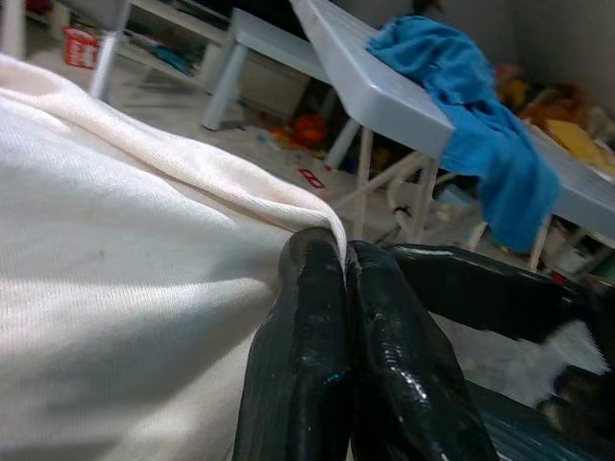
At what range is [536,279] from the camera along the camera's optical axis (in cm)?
12.7

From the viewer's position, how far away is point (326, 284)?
70 mm

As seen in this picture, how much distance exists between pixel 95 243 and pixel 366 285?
6.1 cm

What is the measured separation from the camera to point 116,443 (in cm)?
8.3

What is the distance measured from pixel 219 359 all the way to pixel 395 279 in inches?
1.87

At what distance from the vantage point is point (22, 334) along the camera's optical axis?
2.99 inches

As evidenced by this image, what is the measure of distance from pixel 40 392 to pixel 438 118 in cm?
48.7

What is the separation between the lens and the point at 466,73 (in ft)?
1.886

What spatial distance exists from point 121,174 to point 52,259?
23 mm

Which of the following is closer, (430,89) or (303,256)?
(303,256)

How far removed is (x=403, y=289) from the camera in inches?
2.76

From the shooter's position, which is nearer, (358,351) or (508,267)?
(358,351)

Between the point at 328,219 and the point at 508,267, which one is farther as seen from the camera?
the point at 508,267

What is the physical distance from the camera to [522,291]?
0.423ft

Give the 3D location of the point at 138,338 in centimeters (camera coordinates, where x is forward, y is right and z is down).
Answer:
(8.3, -3.6, 2.3)

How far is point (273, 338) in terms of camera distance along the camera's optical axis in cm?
6.0

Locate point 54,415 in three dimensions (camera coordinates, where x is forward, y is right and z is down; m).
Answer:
(0.077, -0.050, 0.037)
